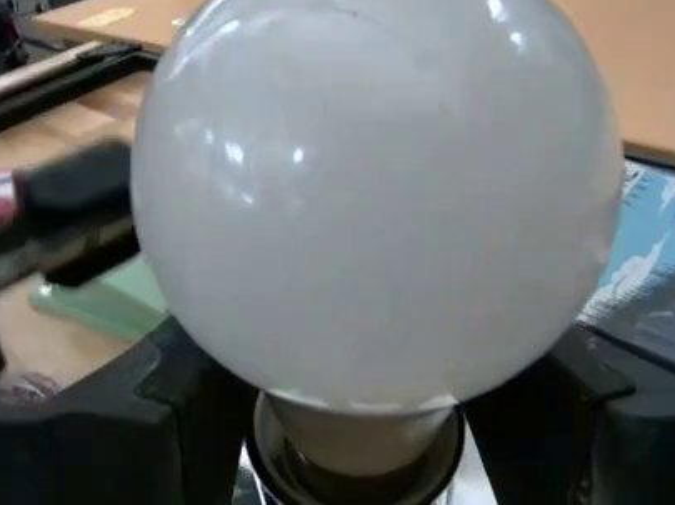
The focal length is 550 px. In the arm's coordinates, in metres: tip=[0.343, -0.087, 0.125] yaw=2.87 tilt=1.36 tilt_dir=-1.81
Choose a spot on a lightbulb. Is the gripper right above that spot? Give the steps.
Lightbulb: pixel (375, 170)
Where the gripper would land: below the image
Offset right in the image ≈ 0.005 m
Offset up in the image ≈ -0.033 m, ignoring height (the point only appears above the landing spot because of the viewpoint)
Image right, in the arm's axes = (cos(yaw), sin(yaw)) = (cos(2.87), sin(2.87)) = (-0.963, 0.268)
Image up, in the arm's axes = (-sin(yaw), cos(yaw)) = (-0.268, -0.963)
Move = offset right * image right + offset up * image up = 0.005 * (-0.963, 0.268) + (-0.033) * (-0.268, -0.963) = (0.004, 0.033) m
Goal = tip + move = (0.343, -0.087) + (0.004, 0.033) = (0.347, -0.054) m
Length of the move = sqrt(0.004^2 + 0.033^2) = 0.033 m
Lined up (within 0.02 m)? 0.033 >= 0.02, so no
